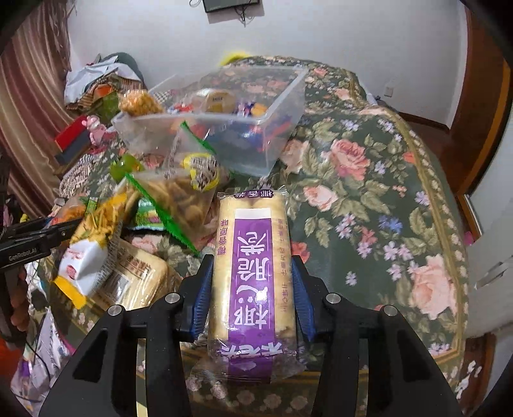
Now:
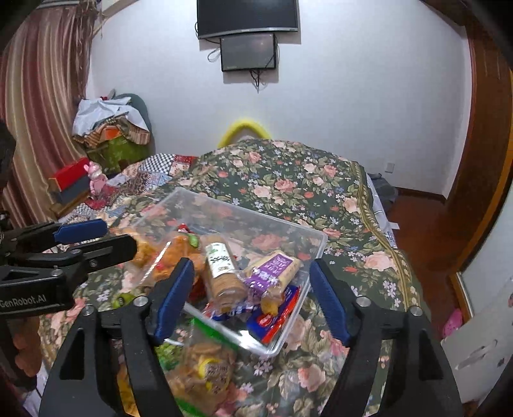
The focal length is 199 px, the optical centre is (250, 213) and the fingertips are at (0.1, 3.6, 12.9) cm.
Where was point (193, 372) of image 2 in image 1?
[177, 162]
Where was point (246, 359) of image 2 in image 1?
[243, 184]
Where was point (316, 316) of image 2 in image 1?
[313, 139]
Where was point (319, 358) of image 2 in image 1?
[326, 180]
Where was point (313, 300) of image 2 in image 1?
[307, 127]
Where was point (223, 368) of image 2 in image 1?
[211, 162]
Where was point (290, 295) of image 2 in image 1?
[282, 119]
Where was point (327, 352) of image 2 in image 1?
[334, 174]
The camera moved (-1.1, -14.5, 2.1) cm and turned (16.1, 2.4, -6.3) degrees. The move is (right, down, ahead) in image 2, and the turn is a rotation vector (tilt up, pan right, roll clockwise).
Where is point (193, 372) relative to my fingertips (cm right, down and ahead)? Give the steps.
Same point in image 1: (177, 162)
Lens distortion: too large to triangulate
Depth by eye ≈ 13.0 cm
Right of the camera ≈ -5.1 cm
Down from the camera ≈ 14.2 cm
From the fingertips = (right, down, depth) - fingertips = (-5.1, 14.2, 13.0) - (0.1, 3.6, 12.9) = (-5.2, 10.6, 0.1) cm
Would the fingertips close on that exact spot? no
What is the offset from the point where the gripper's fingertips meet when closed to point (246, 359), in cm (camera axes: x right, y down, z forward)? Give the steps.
Same point in image 1: (243, 184)
Lens distortion: too large to triangulate
Depth by eye ≈ 18.7 cm
Right of the camera ≈ -0.5 cm
Down from the camera ≈ 17.2 cm
From the fingertips = (right, down, depth) - fingertips = (-0.5, 17.2, 18.7) - (0.1, 3.6, 12.9) = (-0.6, 13.6, 5.8) cm
Would the fingertips close on that exact spot? no
